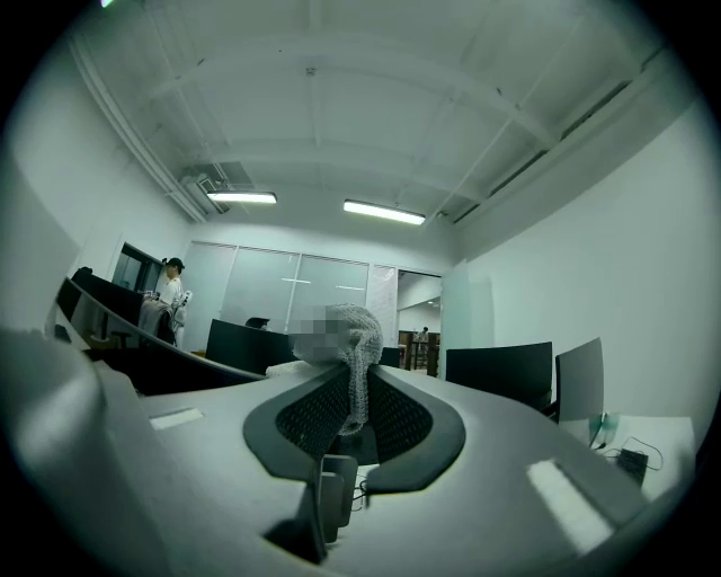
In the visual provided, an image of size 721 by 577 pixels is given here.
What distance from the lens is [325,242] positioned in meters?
2.829

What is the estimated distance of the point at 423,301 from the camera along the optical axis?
288.9 cm

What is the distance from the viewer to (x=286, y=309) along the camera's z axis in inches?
96.45

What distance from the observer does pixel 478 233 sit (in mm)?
2627

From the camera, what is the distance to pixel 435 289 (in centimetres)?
298.9

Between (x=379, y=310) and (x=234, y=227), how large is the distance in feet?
9.880

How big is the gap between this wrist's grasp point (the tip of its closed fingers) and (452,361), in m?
0.532

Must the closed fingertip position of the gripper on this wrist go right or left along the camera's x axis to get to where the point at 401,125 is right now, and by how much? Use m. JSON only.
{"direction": "right", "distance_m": 0.530}

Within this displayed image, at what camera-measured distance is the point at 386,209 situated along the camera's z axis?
2193 millimetres

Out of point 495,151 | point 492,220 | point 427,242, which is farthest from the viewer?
point 427,242

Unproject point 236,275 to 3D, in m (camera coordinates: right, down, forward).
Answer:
(-2.054, -0.098, 2.438)

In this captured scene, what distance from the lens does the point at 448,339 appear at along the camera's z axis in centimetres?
256.1

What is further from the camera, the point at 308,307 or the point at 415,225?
the point at 415,225

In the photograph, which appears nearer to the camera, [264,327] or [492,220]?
[264,327]

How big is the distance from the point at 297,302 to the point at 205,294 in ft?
5.443

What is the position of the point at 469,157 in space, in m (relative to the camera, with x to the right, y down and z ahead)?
(1.583, -1.811, 1.888)

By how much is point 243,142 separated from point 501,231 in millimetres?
4194

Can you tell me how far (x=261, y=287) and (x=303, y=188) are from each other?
79.14 inches

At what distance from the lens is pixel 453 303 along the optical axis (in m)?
2.613

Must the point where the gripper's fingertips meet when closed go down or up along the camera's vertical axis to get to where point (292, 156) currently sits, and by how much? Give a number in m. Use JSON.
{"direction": "up", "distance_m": 1.825}

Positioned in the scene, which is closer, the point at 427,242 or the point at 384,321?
the point at 384,321

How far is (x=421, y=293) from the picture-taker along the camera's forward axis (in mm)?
2919

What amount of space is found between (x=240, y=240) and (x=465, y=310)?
3949 mm

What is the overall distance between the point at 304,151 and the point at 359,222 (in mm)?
1499

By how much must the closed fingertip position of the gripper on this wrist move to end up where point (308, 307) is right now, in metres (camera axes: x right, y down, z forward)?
(-0.795, 0.339, 2.414)

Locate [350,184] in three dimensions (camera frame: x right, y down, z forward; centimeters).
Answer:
(-16.9, -173.7, 278.5)

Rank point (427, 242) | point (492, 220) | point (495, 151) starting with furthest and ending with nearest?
point (427, 242) → point (492, 220) → point (495, 151)
